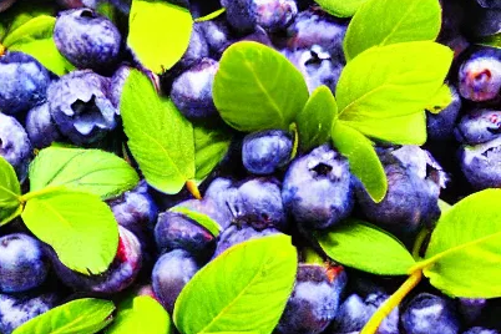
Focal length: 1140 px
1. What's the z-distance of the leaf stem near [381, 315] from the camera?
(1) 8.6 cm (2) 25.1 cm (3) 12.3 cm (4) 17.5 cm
(4)
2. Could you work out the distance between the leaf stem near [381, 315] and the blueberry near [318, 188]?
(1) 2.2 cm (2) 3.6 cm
(1)
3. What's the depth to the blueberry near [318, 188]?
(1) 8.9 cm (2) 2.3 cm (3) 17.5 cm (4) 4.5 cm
(3)
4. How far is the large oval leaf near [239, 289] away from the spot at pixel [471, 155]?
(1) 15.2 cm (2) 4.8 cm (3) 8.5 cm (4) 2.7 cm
(2)
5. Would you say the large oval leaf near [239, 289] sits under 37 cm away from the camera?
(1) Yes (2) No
(1)
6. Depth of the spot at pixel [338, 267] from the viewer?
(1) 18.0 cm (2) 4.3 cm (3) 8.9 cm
(1)
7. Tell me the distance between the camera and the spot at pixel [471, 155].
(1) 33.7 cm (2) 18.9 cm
(2)
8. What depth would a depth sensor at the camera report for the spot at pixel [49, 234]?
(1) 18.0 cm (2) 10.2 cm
(1)
